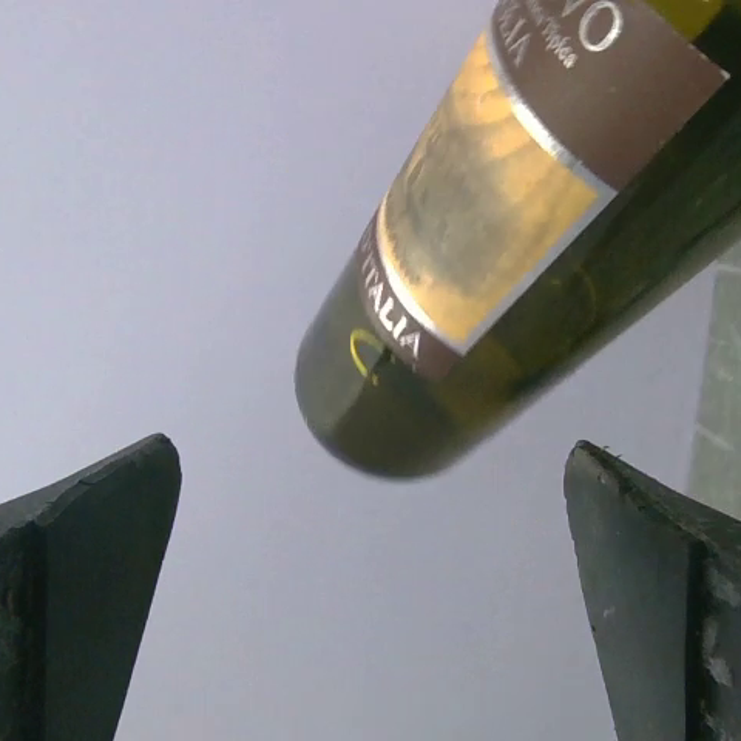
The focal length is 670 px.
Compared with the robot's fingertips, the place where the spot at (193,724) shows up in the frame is lower.
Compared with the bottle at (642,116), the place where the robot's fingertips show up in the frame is lower.
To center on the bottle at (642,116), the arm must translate right.
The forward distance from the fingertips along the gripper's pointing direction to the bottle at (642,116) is 2.7 centimetres.
